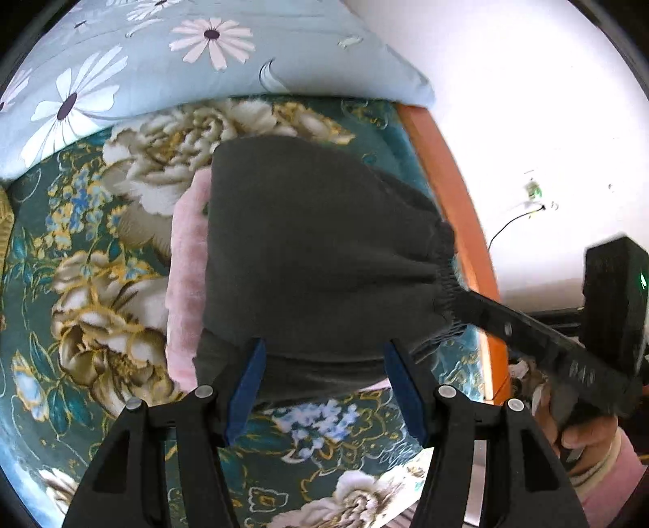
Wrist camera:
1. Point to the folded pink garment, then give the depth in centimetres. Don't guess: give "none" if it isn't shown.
(187, 268), 16 cm
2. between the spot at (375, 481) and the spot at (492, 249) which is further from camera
the spot at (492, 249)
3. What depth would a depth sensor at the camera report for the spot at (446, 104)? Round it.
101 cm
